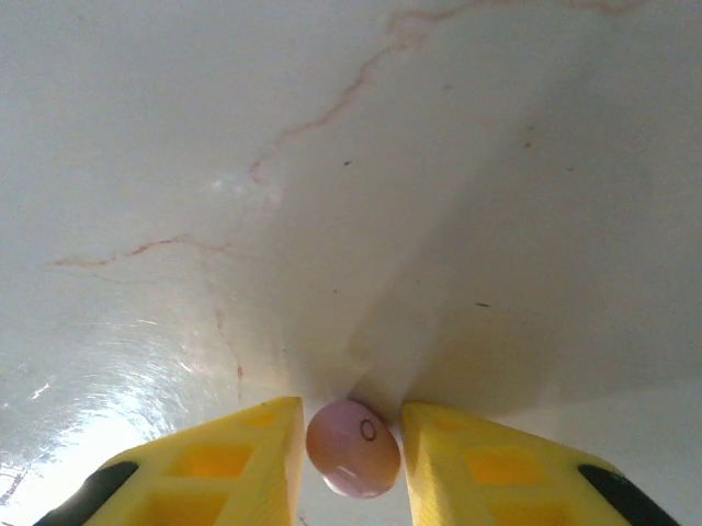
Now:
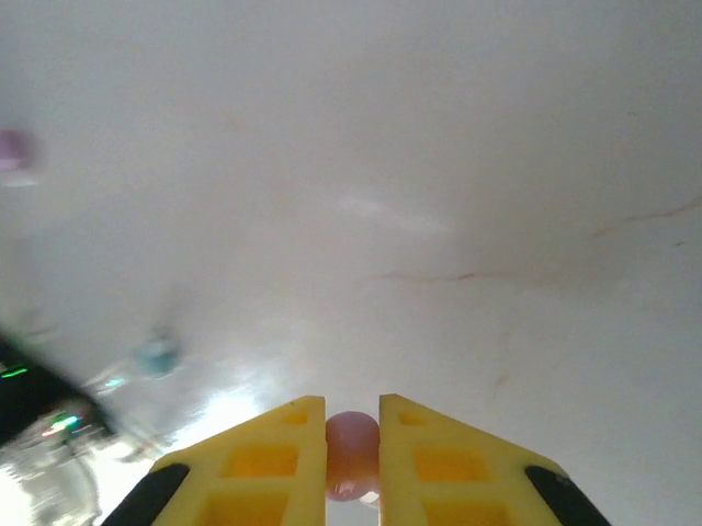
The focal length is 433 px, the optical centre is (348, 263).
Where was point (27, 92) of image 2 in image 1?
out of view
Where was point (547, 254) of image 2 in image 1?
[215, 200]
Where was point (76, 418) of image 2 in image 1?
out of view
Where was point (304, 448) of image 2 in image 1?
on the gripper
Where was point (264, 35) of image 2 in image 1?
out of view
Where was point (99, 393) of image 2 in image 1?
out of view
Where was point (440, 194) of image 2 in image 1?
[58, 133]
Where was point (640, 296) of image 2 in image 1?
[332, 239]
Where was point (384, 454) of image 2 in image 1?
on the gripper
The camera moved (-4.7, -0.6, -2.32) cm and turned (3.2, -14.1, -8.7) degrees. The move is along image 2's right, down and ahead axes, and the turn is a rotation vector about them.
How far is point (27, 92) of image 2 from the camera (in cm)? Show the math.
In image 1: out of view, so can't triangulate
Depth ≈ 17.5 cm
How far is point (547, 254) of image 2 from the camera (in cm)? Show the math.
In image 1: (215, 200)
Lens distortion: small
With the camera's turn undone = (215, 200) rotated by (-3.2, 14.1, 8.7) degrees = (334, 216)
Disparity in x = 334 - 547 = -213 px
Pixels from centre = 334 - 348 = -14 px
Depth = (focal length * move right - pixels from centre * move ahead) / disparity = (433 * (-4.7) - (-14) * (-2.32)) / (-213) = (-2035.1 - 32.48) / (-213) = -2067.58 / (-213) = 9.7 cm
